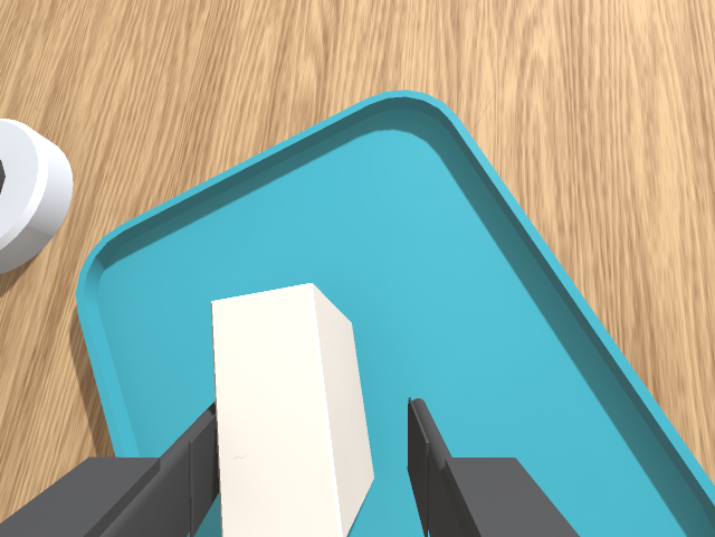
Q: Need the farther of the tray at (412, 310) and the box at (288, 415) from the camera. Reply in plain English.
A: The tray, by depth.
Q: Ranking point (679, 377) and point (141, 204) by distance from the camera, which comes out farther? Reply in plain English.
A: Point (141, 204) is farther.
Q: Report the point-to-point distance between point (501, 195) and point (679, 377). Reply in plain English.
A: About 0.105 m, straight-line.
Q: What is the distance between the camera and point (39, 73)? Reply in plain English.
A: Point (39, 73) sits about 0.268 m away.
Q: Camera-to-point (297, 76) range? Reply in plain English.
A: It's about 0.239 m away.
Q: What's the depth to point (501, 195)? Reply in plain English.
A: It's about 0.191 m away.
